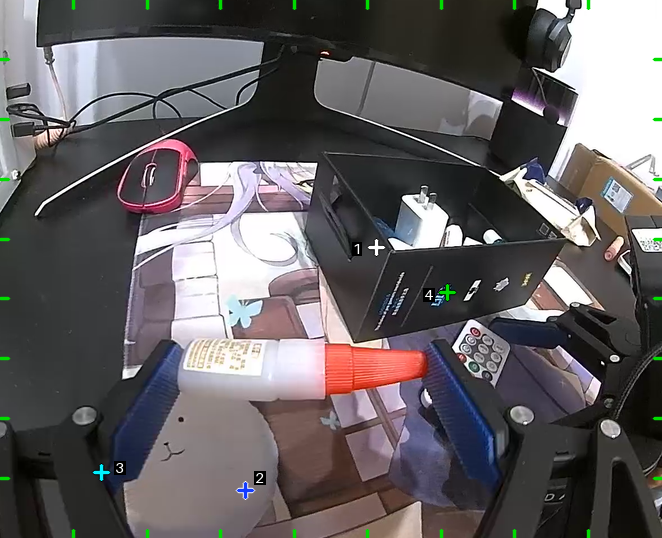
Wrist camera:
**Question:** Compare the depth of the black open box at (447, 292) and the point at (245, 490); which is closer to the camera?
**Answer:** the point at (245, 490)

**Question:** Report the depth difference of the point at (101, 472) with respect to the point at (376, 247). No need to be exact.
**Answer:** -13 cm

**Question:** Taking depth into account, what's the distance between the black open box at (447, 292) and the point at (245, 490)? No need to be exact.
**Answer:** 16 cm

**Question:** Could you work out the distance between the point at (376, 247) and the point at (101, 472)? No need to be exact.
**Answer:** 15 cm

